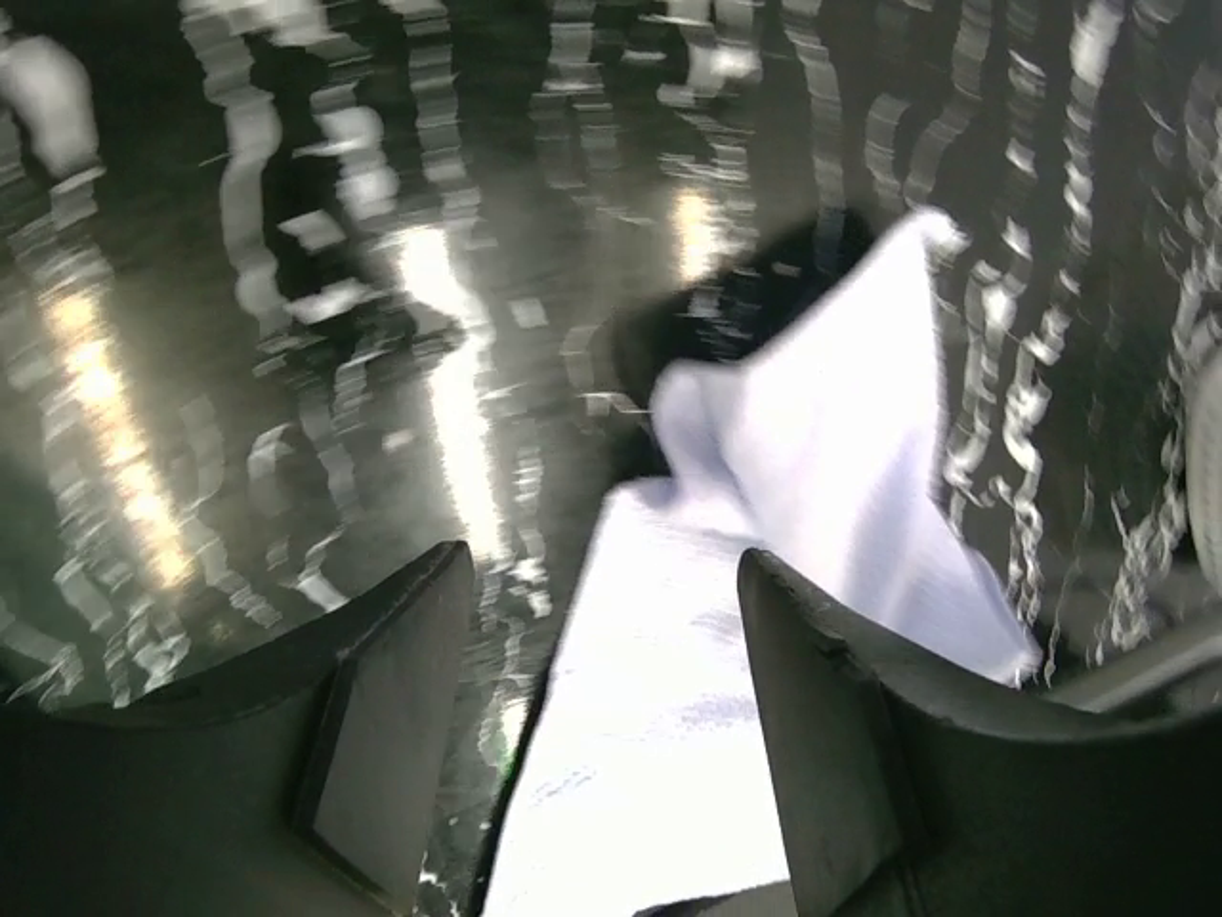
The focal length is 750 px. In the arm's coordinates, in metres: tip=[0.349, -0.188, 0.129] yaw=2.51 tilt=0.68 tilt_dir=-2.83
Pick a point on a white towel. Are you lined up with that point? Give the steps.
White towel: at (663, 797)
Going straight down, the gripper lands at: (456, 417)
Error right in the image ~ 0.089 m
Error up in the image ~ -0.200 m
Image right, in the arm's axes = (cos(yaw), sin(yaw)) = (cos(2.51), sin(2.51)) = (-0.807, 0.590)
Image up, in the arm's axes = (-sin(yaw), cos(yaw)) = (-0.590, -0.807)
Move = error right * image right + error up * image up = 0.089 * (-0.807, 0.590) + (-0.200) * (-0.590, -0.807) = (0.046, 0.214) m
Goal = tip + move = (0.349, -0.188) + (0.046, 0.214) = (0.395, 0.026) m
Distance to move = sqrt(0.046**2 + 0.214**2) = 0.219 m
Lined up (within 0.02 m)? 0.219 >= 0.02, so no
